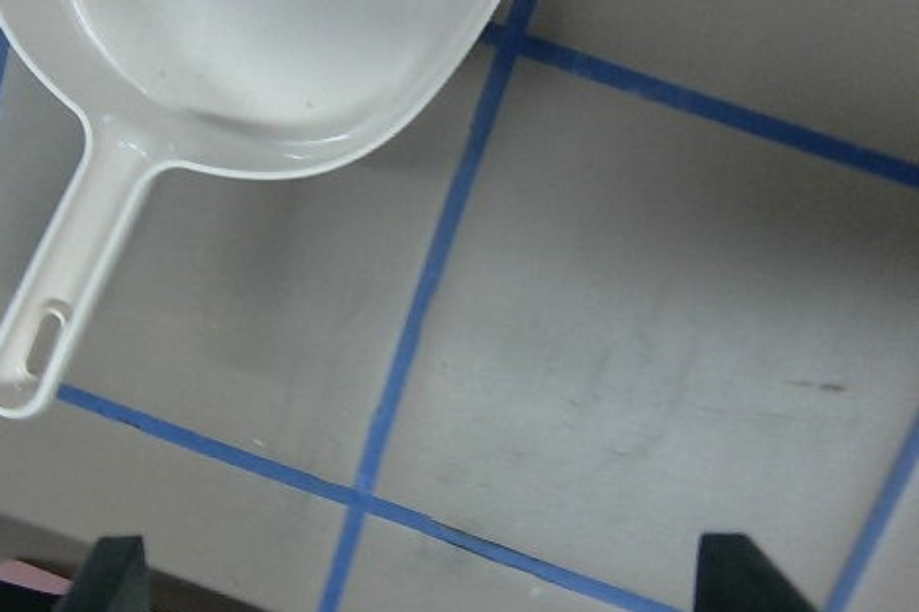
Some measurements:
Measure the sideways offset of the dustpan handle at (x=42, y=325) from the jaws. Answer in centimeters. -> left by 15.4
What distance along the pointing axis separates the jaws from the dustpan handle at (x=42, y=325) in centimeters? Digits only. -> 23.9
